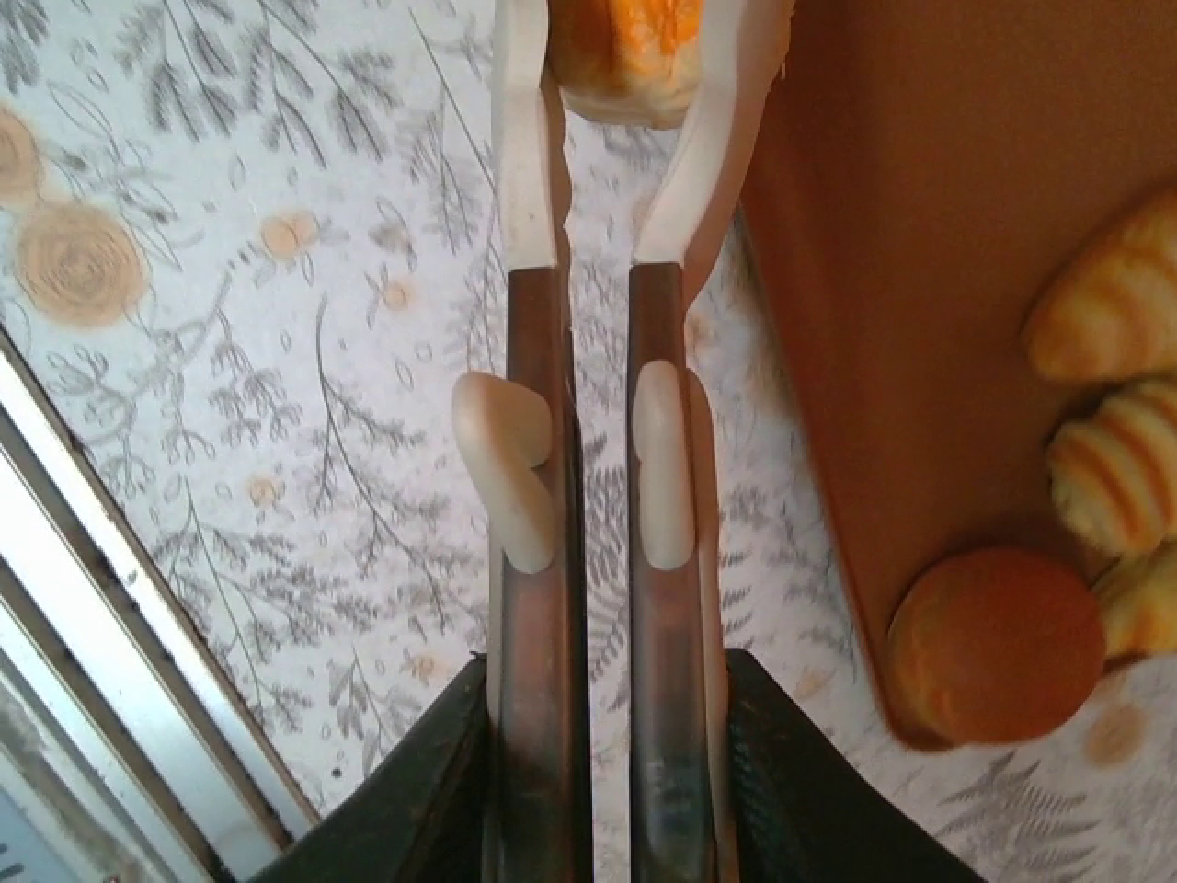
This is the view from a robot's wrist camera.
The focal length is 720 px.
Is the measured width of the round orange-brown bun located at 995,642 below 15 centimetres? Return a boolean.
=> True
To get to the round orange-brown bun located at 995,642 in this view, which way must the smooth orange-brown bun located at 602,46 slide, left or right?
=> right
hey, quick one: if someone slid the tray located at 946,146 over to the smooth orange-brown bun located at 602,46, would it be getting closer to the camera or farther from it?
=> closer
Tell me whether the round orange-brown bun located at 995,642 needs to go down or up in the image to reach the smooth orange-brown bun located at 602,46.
=> up
To get to the tray located at 946,146 in this view, which way must the smooth orange-brown bun located at 602,46 slide, left or right?
=> right
Which way, closer to the camera or farther from it, must the smooth orange-brown bun located at 602,46 be carried to arrive at the round orange-brown bun located at 995,642?
=> farther
Starting from the tray located at 946,146, which way in the image do you go to reach the round orange-brown bun located at 995,642: up or down?
=> down
